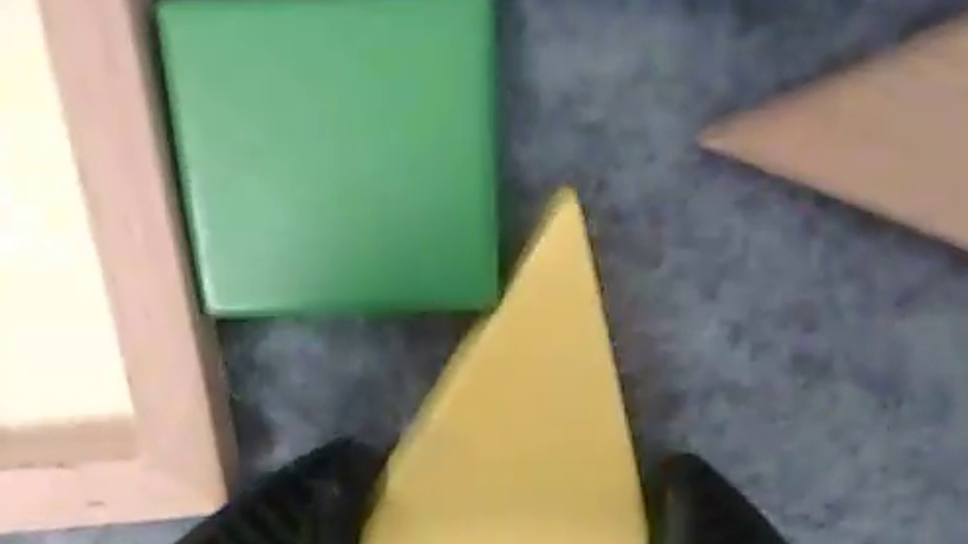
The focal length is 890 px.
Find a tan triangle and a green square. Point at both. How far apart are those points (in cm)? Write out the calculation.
Tan triangle: at (921, 132), depth ≈ 9.5 cm
Green square: at (330, 146), depth ≈ 9.8 cm
Offset in the image plane ≈ 6.3 cm
Depth offset = 9.8 - 9.5 = 0.3 cm
Distance = sqrt(offset in the image plane^2 + depth offset^2) = sqrt(6.3^2 + 0.3^2) = 6.3 cm
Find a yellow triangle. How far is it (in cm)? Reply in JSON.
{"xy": [509, 448], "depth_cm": 10.9}
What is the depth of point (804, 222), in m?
0.105
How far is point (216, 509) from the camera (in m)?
0.105
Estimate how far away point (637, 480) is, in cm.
11.0
